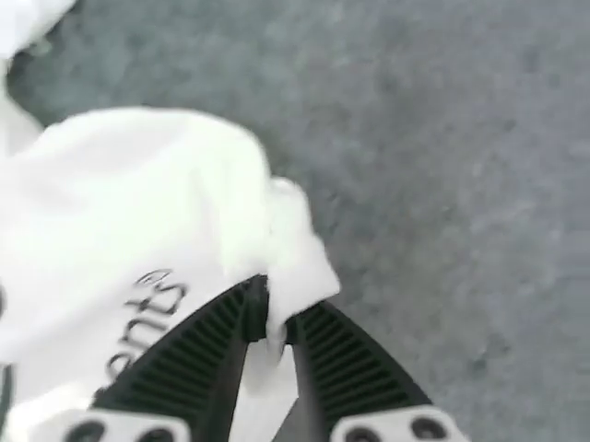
[request] Does the spot at x=152, y=133 appear deeper in the image than the spot at x=435, y=338? (yes/no)
[reply] No.
[request] Quick one: depth of the spot at x=5, y=99, in mm? Digits only.
[reply] 135
[request] Which sits closer to the camera, the spot at x=410, y=424 or the spot at x=112, y=298, in this frame?
[reply] spot at x=410, y=424
[request] Find the distance between the spot at x=532, y=145 and the camera. Give it in mm. Digits only.
[reply] 222
[request] Guess how far the spot at x=42, y=128 is from the lens. Give it in mm. Digits only.
[reply] 138
